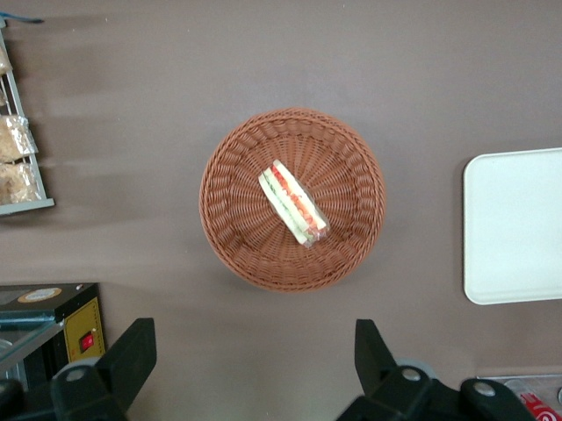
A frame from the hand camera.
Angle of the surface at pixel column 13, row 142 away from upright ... 80 degrees
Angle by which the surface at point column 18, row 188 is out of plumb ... 78 degrees
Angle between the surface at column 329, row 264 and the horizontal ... 55 degrees
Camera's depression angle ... 82 degrees
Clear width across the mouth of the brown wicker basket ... 27 cm
